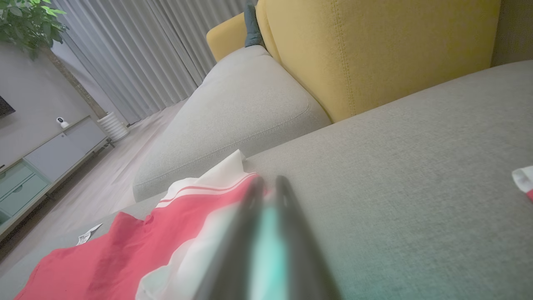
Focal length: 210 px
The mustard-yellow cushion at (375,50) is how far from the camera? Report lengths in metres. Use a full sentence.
The mustard-yellow cushion at (375,50) appears at a camera distance of 0.3 meters.
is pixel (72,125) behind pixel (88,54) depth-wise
no
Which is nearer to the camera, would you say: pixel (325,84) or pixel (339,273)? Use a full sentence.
Comparing how far pixel (325,84) and pixel (339,273) are from the camera, the nearer is pixel (339,273).
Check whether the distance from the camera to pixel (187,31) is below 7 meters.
yes
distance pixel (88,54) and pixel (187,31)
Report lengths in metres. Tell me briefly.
As the crow flies, pixel (88,54) to pixel (187,31) is 1.5 meters.
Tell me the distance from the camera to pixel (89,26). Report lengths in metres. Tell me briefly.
By my estimate, pixel (89,26) is 2.8 meters from the camera.
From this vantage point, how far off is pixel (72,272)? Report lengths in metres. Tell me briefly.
Pixel (72,272) has a depth from the camera of 0.2 meters.
